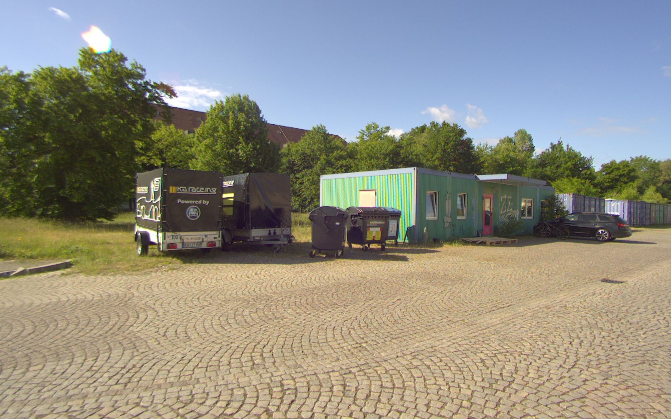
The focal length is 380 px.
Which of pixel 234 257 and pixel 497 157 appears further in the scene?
pixel 497 157

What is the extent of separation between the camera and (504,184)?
2084 centimetres

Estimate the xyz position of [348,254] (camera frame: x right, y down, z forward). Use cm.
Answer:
(40, 129, 1130)

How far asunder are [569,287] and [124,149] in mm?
28156

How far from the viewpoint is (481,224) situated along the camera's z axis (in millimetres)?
19136

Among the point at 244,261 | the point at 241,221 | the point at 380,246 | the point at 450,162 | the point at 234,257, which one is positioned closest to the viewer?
the point at 244,261

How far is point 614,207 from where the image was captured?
37129 millimetres

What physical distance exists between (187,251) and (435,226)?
1005cm

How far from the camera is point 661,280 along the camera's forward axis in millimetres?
8180

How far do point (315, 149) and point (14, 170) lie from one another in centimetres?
4061

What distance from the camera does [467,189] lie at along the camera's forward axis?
59.5 ft

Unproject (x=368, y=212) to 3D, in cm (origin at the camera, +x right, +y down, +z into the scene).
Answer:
(111, 9, 1260)

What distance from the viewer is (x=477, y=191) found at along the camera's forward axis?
736 inches

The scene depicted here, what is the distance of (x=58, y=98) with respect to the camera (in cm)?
2403

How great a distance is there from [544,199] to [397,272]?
2036 cm

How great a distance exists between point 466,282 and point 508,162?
62142 millimetres

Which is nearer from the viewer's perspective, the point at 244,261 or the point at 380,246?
the point at 244,261

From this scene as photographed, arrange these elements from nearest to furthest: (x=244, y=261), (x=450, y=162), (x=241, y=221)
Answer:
1. (x=244, y=261)
2. (x=241, y=221)
3. (x=450, y=162)

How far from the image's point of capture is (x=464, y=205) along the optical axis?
18.1m

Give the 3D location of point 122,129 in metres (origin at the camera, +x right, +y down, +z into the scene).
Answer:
(-15.28, -5.52, 27.33)

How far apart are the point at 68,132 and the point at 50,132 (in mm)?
905

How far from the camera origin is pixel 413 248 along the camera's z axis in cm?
1278
